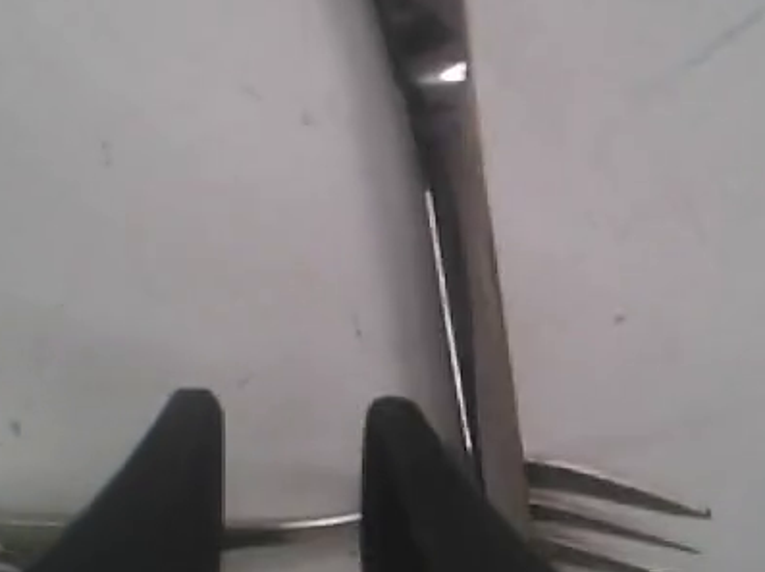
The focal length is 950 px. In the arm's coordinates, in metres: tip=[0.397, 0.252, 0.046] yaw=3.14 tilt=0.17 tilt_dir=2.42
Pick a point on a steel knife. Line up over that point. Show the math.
Steel knife: at (438, 95)
Going straight down, the gripper lands at: (268, 342)
Offset right in the picture ~ 0.026 m
Offset up in the picture ~ 0.042 m
Picture right, in the arm's axes = (cos(yaw), sin(yaw)) = (cos(3.14), sin(3.14)) = (-1.000, 0.002)
Picture up, in the arm's axes = (-sin(yaw), cos(yaw)) = (-0.002, -1.000)
Move = offset right * picture right + offset up * picture up = 0.026 * (-1.000, 0.002) + 0.042 * (-0.002, -1.000) = (-0.026, -0.042) m
Target = tip + move = (0.397, 0.252) + (-0.026, -0.042) = (0.371, 0.210) m
Length of the move = sqrt((-0.026)**2 + (-0.042)**2) = 0.049 m
Lined up to begin with (within 0.02 m)? 0.049 >= 0.02, so no
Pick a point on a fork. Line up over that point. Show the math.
Fork: at (586, 482)
Going straight down, the gripper lands at: (268, 342)
Offset right in the picture ~ 0.060 m
Offset up in the picture ~ -0.032 m
Picture right, in the arm's axes = (cos(yaw), sin(yaw)) = (cos(3.14), sin(3.14)) = (-1.000, 0.002)
Picture up, in the arm's axes = (-sin(yaw), cos(yaw)) = (-0.002, -1.000)
Move = offset right * picture right + offset up * picture up = 0.060 * (-1.000, 0.002) + (-0.032) * (-0.002, -1.000) = (-0.060, 0.032) m
Target = tip + move = (0.397, 0.252) + (-0.060, 0.032) = (0.337, 0.284) m
Length of the move = sqrt((-0.060)**2 + 0.032**2) = 0.068 m
Lined up to begin with (within 0.02 m)? 0.068 >= 0.02, so no
